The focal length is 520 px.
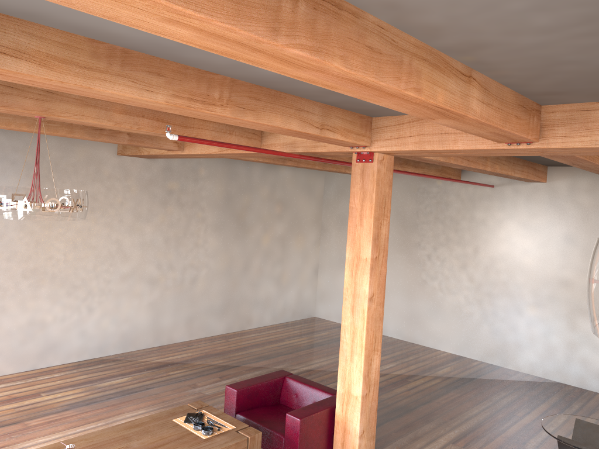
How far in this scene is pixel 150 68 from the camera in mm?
3051

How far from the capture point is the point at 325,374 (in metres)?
7.77

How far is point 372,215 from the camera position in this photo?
4821mm

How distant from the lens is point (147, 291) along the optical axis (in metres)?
8.40

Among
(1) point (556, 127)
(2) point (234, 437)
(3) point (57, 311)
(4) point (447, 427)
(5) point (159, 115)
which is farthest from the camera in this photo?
(3) point (57, 311)

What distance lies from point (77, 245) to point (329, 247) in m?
5.47

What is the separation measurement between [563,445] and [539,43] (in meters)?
3.19

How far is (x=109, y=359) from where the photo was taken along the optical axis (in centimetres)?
778

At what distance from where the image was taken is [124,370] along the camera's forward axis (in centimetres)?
737

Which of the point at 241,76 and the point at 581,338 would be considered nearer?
the point at 241,76

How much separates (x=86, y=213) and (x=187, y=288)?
495cm

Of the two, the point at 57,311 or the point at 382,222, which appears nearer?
the point at 382,222

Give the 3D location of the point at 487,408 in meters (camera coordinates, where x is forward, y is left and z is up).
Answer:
(6.85, -2.49, -2.75)

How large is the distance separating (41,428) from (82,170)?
354 cm

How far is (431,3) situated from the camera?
78.5 inches

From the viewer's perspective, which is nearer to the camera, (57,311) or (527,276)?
(57,311)

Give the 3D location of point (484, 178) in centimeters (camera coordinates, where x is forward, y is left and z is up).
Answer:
(907, -323, 38)

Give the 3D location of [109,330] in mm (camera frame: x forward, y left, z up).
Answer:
(7963, 2917, -1991)

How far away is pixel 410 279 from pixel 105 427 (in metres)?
6.16

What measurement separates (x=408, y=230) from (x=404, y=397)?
3721 mm

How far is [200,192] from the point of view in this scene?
909 cm

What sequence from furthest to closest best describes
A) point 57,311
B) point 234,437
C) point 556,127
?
point 57,311 > point 234,437 > point 556,127

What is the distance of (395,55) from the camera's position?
231 centimetres
